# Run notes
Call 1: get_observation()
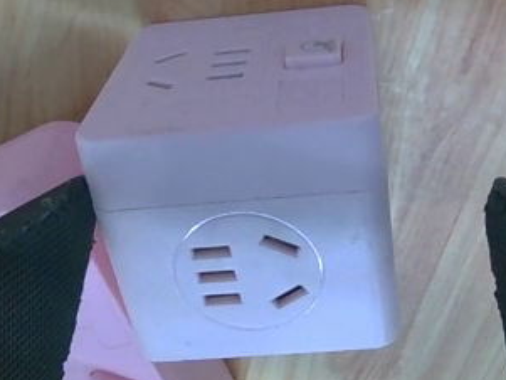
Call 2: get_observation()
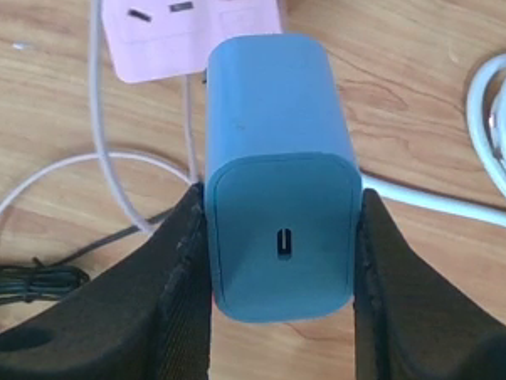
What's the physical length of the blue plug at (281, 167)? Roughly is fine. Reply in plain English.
Lengthwise, the blue plug at (281, 167) comes in at around 59 mm.

